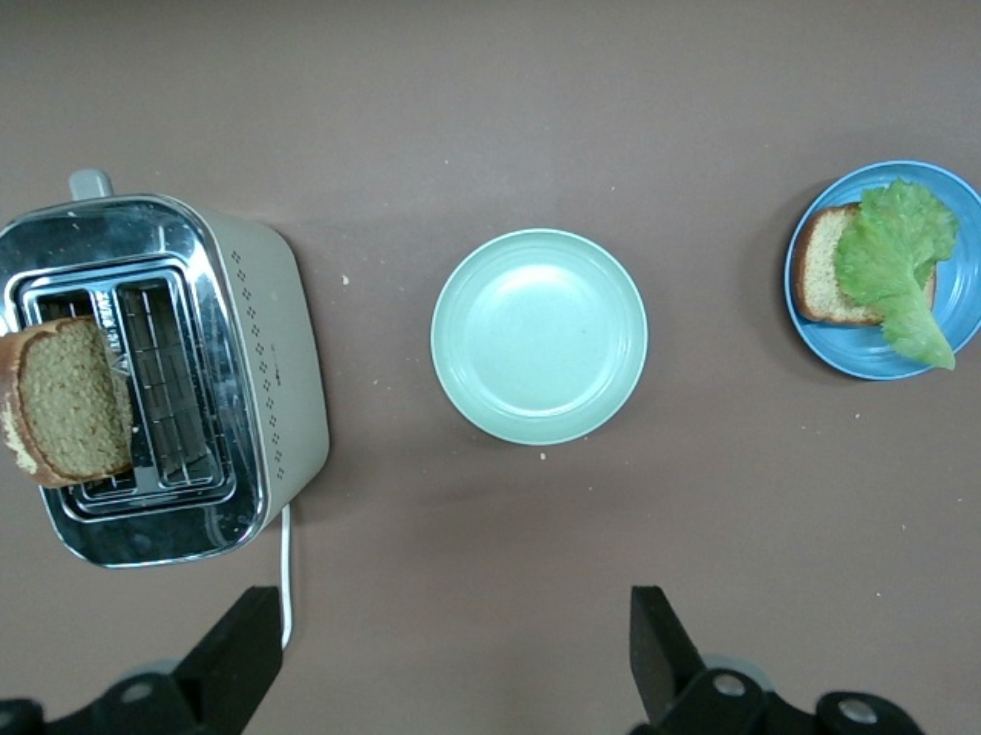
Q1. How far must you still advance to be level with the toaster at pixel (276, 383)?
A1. About 0.282m.

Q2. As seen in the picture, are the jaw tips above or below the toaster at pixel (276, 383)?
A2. Below.

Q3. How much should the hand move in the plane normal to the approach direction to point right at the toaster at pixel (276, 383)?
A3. 0.154m left, then 0.030m up.

